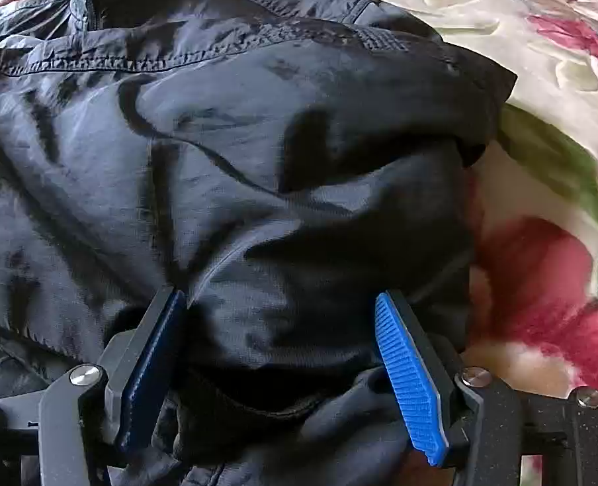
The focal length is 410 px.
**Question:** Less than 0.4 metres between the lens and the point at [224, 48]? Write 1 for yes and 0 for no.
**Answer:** 1

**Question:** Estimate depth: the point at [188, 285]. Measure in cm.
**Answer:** Somewhere near 12.4 centimetres.

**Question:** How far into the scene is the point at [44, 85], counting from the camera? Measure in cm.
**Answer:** That's 16.9 centimetres.

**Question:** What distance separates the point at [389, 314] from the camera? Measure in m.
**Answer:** Roughly 0.111 metres.

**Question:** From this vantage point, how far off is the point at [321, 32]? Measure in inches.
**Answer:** Roughly 7.0 inches.

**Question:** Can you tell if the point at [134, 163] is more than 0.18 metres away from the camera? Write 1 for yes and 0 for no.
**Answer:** 0

